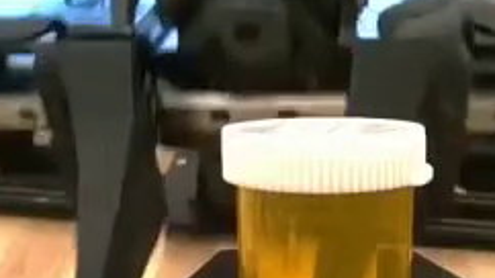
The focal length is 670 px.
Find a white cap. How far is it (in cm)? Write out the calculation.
Location: (289, 156)
Edges: (221, 155), (424, 155)
Apparent span = 424 − 221 = 203 px
Actual span ≈ 2.3 cm
Distance from the camera = focal length × actual span ÷ apparent span = 670 × 2.3 ÷ 203 = 7.6 cm
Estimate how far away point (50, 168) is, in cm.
22.2
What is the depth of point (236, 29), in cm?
18.9
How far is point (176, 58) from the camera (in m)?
0.194
